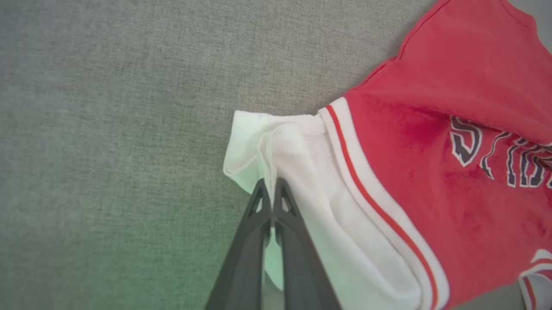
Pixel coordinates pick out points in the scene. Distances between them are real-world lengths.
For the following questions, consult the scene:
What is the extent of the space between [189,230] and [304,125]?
83mm

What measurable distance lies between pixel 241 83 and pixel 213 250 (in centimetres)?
9.2

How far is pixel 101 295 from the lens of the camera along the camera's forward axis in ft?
0.312

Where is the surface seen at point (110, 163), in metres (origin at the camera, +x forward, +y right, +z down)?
(0.099, -0.080, -0.001)

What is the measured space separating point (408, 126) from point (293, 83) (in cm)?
8.2

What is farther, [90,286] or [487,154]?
[487,154]

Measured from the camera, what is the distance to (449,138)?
14.9 centimetres

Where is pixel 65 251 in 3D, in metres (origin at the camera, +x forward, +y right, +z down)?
(0.092, -0.098, 0.040)

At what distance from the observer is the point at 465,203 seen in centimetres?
14.7

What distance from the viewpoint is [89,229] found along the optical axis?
0.095m

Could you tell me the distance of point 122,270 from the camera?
98 millimetres

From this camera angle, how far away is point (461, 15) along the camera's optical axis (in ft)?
0.558

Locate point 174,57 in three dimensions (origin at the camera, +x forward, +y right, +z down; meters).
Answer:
(0.111, -0.055, -0.058)

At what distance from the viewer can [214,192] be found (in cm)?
11.0

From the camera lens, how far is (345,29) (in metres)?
0.142

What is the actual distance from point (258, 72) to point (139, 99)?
0.211 ft

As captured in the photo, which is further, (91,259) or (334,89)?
(334,89)

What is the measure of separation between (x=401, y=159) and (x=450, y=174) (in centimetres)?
4.6

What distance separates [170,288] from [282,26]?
0.529 ft

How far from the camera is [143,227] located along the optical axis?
10.1cm

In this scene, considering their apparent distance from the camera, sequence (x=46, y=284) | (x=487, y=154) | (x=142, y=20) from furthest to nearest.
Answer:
1. (x=487, y=154)
2. (x=142, y=20)
3. (x=46, y=284)

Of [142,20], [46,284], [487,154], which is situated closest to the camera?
[46,284]

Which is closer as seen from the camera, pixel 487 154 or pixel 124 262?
pixel 124 262
